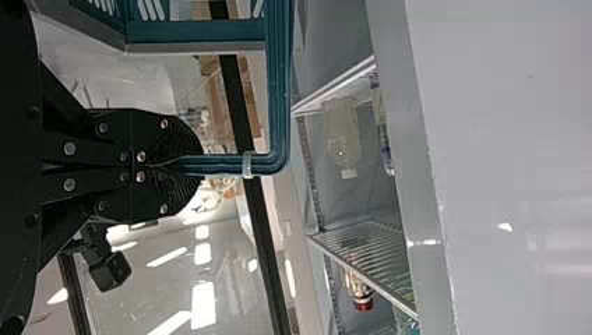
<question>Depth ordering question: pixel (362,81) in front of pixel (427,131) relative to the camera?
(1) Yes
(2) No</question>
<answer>2</answer>
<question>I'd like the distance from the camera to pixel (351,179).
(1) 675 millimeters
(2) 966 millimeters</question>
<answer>1</answer>
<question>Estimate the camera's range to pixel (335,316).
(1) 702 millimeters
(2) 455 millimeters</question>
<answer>1</answer>
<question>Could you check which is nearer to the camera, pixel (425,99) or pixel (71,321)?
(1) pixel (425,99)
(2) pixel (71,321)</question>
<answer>1</answer>
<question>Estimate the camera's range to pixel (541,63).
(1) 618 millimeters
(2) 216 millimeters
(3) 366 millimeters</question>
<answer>2</answer>
